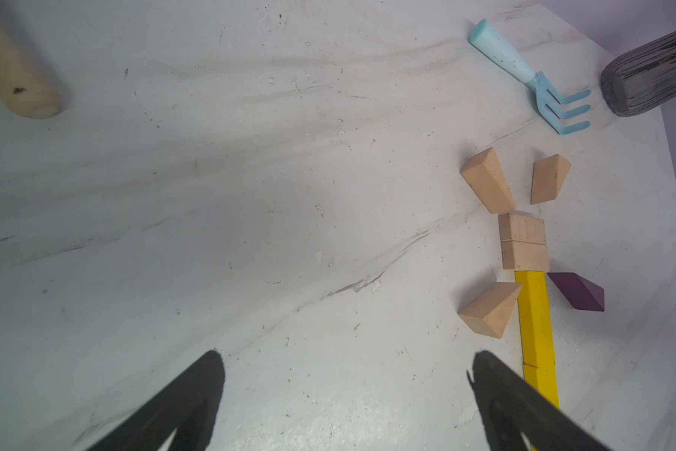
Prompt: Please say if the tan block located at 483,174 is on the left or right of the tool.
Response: right

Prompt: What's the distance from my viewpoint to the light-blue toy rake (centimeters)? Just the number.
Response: 31.6

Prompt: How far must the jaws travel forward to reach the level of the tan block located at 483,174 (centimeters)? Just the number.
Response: 19.3

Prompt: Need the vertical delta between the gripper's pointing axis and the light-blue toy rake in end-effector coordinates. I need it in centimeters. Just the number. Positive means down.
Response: -13.2

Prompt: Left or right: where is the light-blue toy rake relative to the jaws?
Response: right

